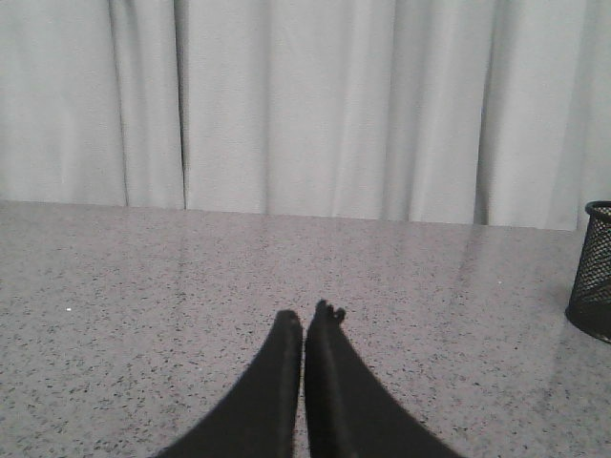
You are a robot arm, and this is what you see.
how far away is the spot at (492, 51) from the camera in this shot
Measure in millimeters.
Roughly 638 mm.
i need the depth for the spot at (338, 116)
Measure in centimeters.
About 60.6 cm.
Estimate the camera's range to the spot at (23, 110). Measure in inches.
22.4 in from the camera.
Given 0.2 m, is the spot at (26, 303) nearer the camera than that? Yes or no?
no
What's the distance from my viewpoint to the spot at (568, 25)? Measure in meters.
The spot at (568, 25) sits about 0.592 m away.
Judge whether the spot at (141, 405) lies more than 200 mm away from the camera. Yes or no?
yes
